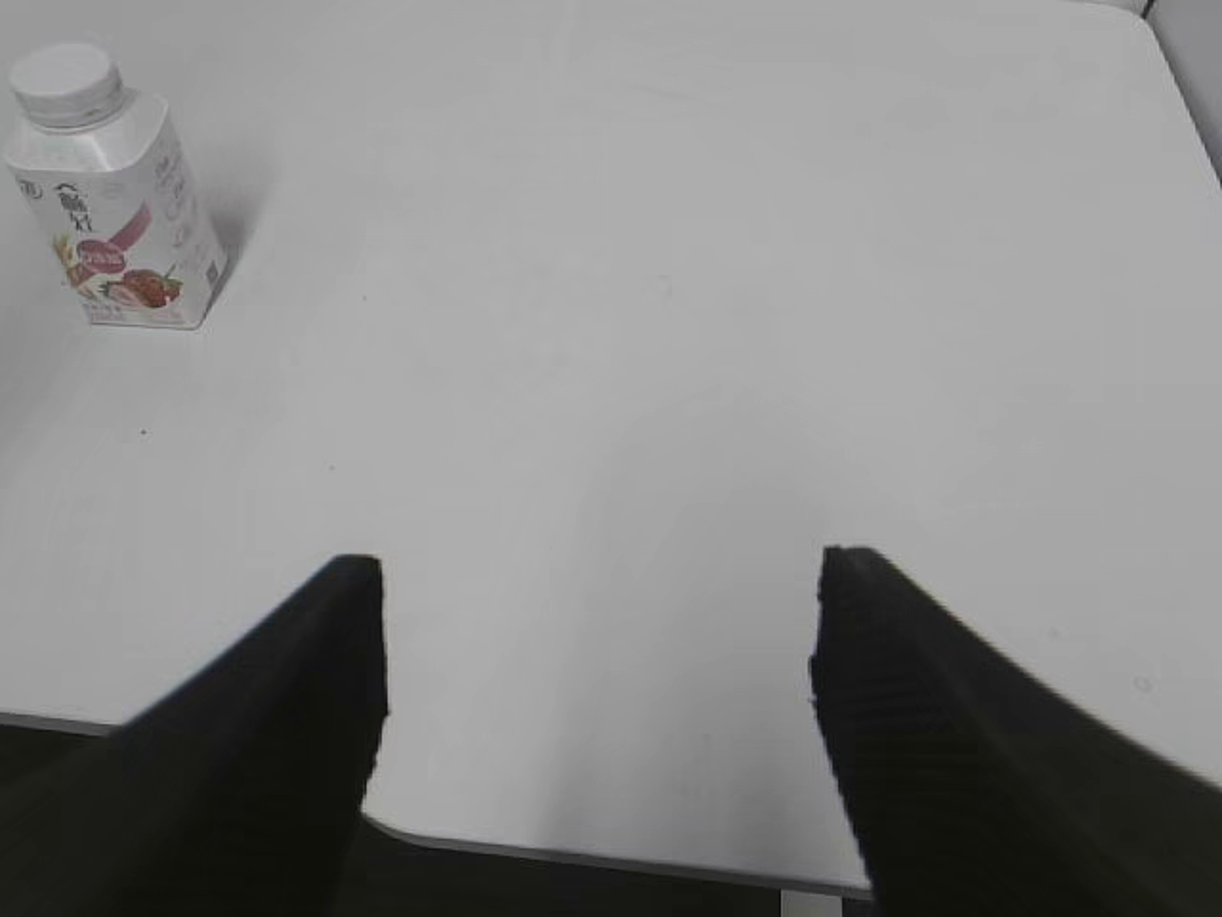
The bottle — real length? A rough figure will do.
That's around 124 millimetres.
